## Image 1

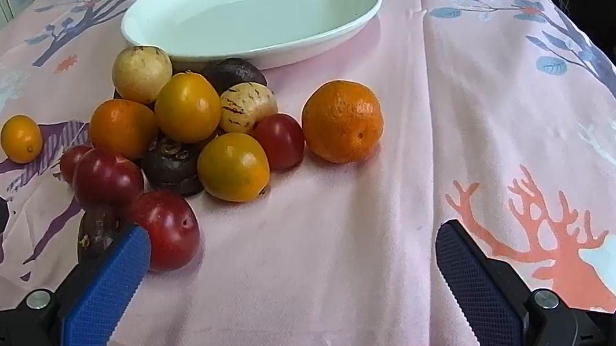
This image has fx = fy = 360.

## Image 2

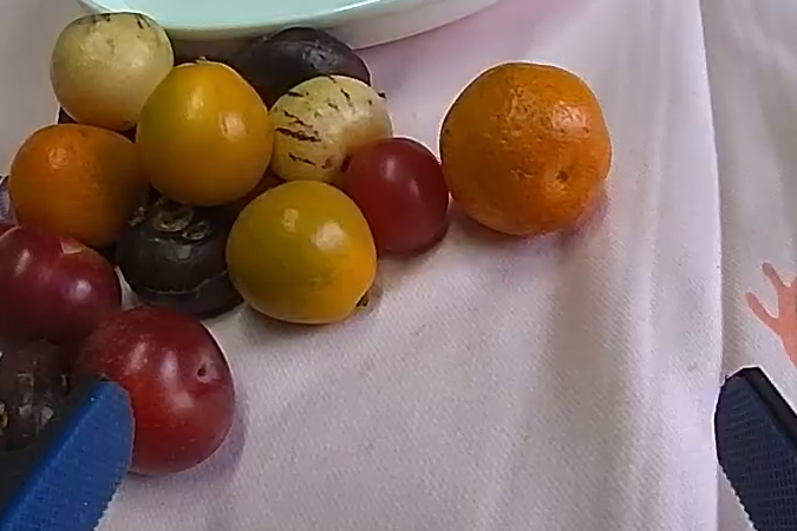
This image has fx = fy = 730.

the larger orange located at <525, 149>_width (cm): 5
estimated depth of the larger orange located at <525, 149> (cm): 18
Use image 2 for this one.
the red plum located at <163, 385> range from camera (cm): 14
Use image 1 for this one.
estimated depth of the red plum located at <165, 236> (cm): 14
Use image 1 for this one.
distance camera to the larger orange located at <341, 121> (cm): 19
